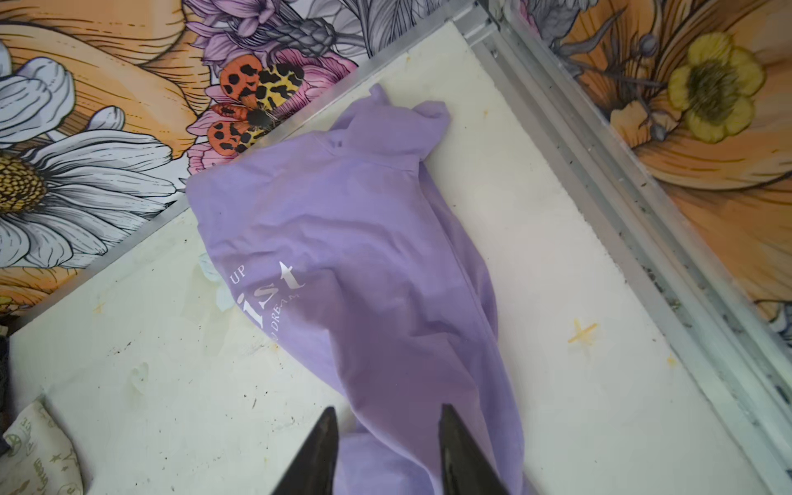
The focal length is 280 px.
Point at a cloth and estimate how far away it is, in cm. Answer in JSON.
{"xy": [345, 256], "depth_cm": 26.3}
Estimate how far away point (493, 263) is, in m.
0.241
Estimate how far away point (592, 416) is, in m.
0.201
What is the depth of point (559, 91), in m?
0.293
